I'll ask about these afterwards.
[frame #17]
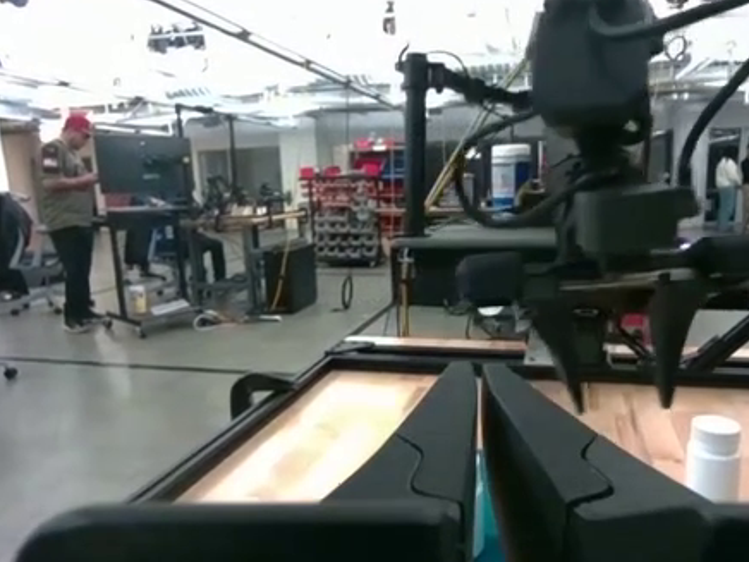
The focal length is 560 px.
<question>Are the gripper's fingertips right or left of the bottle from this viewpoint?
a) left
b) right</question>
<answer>a</answer>
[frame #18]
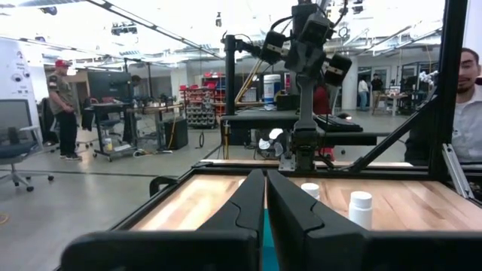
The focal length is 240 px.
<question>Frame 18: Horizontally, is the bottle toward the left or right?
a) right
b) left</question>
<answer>a</answer>
